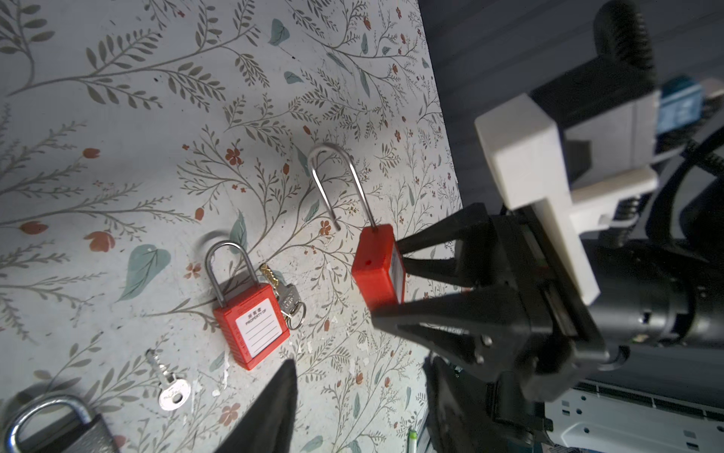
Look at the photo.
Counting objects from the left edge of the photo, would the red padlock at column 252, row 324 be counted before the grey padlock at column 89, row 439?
no
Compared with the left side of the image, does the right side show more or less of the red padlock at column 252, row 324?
less
